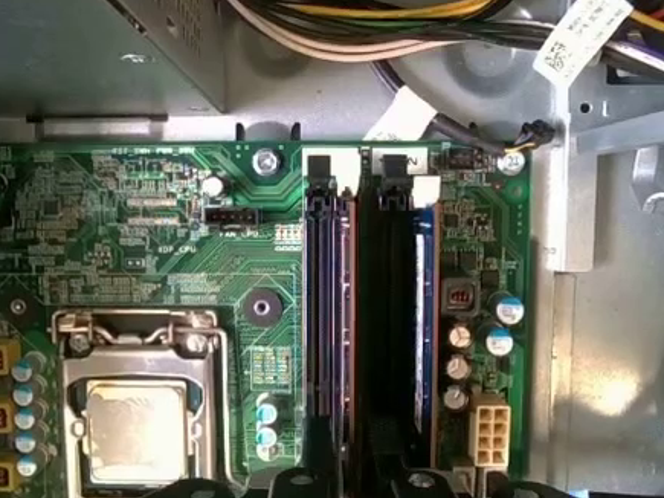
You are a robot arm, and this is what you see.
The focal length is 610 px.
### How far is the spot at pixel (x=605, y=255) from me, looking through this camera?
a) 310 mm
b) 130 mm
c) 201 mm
c

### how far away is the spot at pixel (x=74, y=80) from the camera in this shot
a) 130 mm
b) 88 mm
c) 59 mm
a

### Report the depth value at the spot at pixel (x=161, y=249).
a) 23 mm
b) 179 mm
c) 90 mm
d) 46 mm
b

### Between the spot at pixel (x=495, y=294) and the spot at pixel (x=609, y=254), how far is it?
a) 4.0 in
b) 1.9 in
b

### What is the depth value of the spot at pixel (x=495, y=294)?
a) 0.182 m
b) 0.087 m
a

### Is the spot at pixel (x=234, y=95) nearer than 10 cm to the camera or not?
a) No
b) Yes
a

